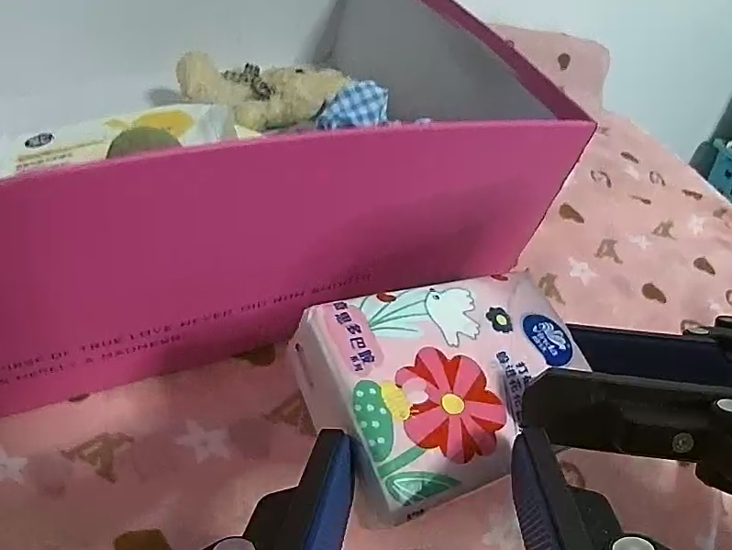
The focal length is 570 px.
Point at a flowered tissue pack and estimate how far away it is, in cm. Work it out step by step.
Location: (425, 376)
Endpoints: (403, 290), (489, 480)
Apparent span = √((489 - 403)² + (480 - 290)²) = 209 px
True span ≈ 5.0 cm
Distance = focal length × true span / apparent span = 570 × 5.0 / 209 = 13.6 cm
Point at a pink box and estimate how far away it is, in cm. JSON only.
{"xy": [17, 294], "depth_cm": 13.4}
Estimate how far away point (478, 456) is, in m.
0.12
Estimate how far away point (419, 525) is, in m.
0.20
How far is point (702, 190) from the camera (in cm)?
46.6
